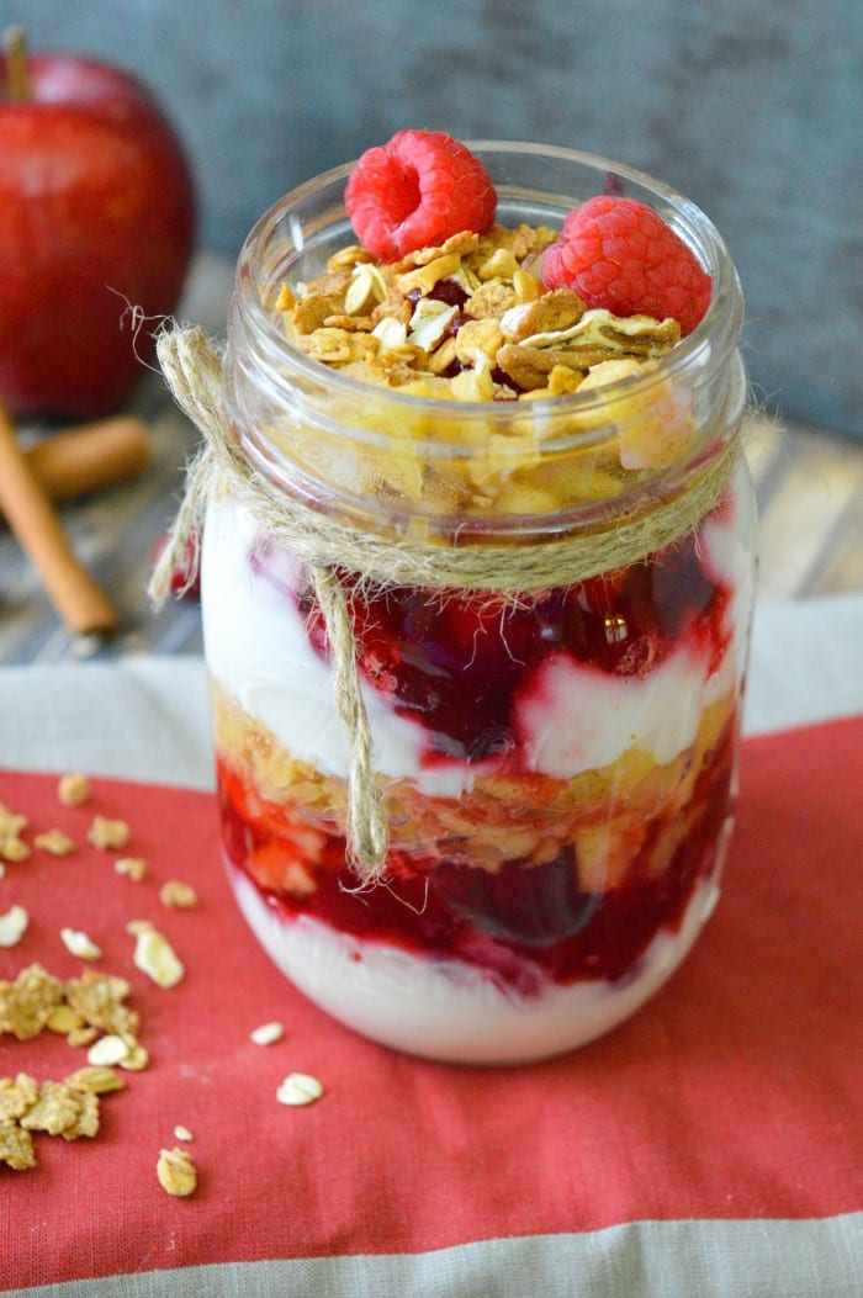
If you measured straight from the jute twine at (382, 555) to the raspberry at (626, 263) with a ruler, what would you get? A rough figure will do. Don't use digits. five centimetres
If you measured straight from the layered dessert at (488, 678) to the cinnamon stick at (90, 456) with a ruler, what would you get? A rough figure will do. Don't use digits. twenty-five centimetres
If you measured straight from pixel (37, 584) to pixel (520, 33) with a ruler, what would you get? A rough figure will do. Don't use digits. seventeen centimetres
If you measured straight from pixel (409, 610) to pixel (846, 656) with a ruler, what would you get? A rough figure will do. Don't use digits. sixteen centimetres
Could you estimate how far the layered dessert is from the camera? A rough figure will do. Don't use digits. thirty-two centimetres
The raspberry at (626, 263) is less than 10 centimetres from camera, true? no
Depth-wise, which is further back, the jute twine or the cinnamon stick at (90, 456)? the cinnamon stick
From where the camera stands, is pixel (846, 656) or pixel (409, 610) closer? pixel (409, 610)
